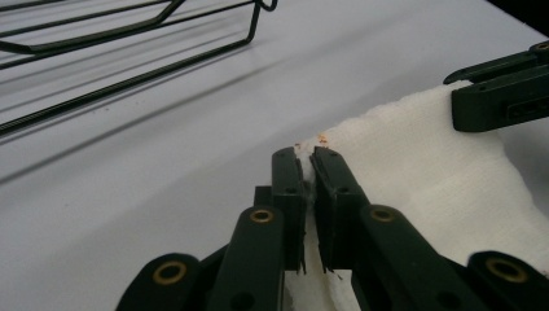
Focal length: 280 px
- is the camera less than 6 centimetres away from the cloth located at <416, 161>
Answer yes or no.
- No.
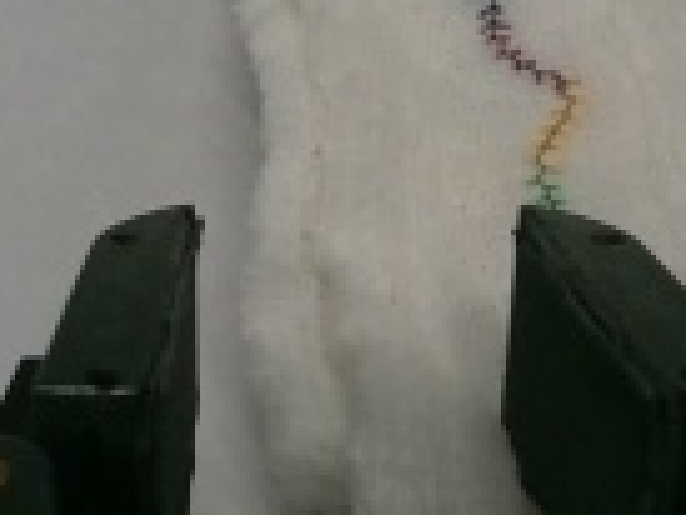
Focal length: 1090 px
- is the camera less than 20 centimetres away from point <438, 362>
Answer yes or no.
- Yes.
